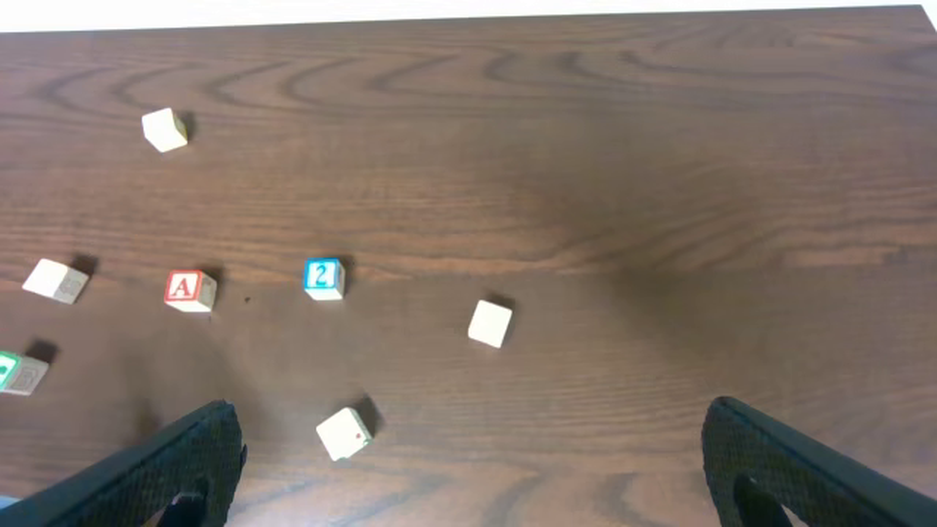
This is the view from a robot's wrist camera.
[request] Where is the red-faced cube near <191, 284> left-right relative to the gripper fingers, and how far?
A) 0.253 m to the left B) 0.253 m to the right
[reply] A
[request] What left-right shift would put the TCP in line with the blue-bordered block near <324, 277>?
A) 0.130 m to the left B) 0.130 m to the right
[reply] A
[request] How much more forward travel do the fingers need to be level with the blue-bordered block near <324, 277>?
A) 1.198 m B) 0.315 m C) 0.615 m D) 2.335 m
[reply] B
[request] Estimate depth: the red-faced cube near <191, 284>.
A) 0.433 m B) 0.094 m C) 0.202 m
[reply] A
